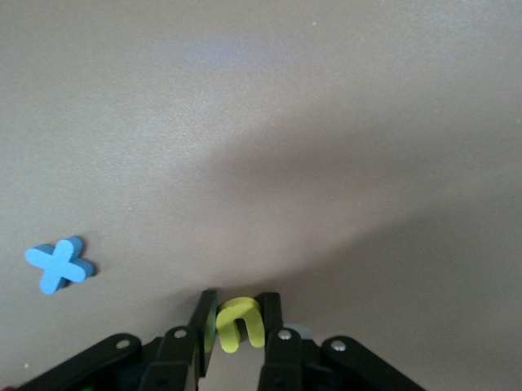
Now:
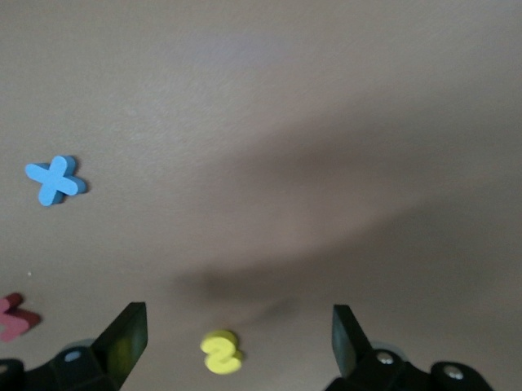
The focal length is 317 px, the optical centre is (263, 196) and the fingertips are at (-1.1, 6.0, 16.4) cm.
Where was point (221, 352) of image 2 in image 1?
out of view
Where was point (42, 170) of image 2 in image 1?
[44, 255]
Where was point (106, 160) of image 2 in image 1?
[114, 238]
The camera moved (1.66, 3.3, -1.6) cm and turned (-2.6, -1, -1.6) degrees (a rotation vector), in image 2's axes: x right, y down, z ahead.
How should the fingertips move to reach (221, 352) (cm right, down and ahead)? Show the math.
Same point in image 1: out of view, so can't triangulate
Depth ≈ 18.2 cm
Right of the camera = (x - centre x) · depth / focal length = (221 - 263) · 18.2 / 317 = -2.4 cm
Down from the camera = (y - centre y) · depth / focal length = (352 - 196) · 18.2 / 317 = 9.0 cm
Offset = (right, down, depth) - fingertips = (-2.4, 9.0, 18.2) - (-1.1, 6.0, 16.4) = (-1.3, 3.0, 1.8) cm
Would the fingertips close on that exact spot? no
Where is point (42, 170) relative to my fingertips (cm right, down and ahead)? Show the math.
Same point in image 1: (44, 255)
Lens distortion: small
Corrected for the turn = (44, 255) rotated by (2.6, 1, 1.6) degrees = (52, 234)
Parallax in y = 234 - 170 = 64 px
Pixels from centre = 234 - 196 = 38 px
Depth = (focal length · move down - pixels from centre · move ahead) / parallax = (317 · 3.3 - 38 · (-1.6)) / 64 = (1046.1 - (-60.8)) / 64 = 1106.9 / 64 = 17.3 cm
Right of the camera = (x - centre x) · depth / focal length = (42 - 263) · 17.3 / 317 = -12.1 cm
Down from the camera = (y - centre y) · depth / focal length = (170 - 196) · 17.3 / 317 = -1.4 cm
Offset = (right, down, depth) - fingertips = (-12.1, -1.4, 17.3) - (-1.1, 6.0, 16.4) = (-11.0, -7.4, 0.9) cm
Would the fingertips close on that exact spot? no
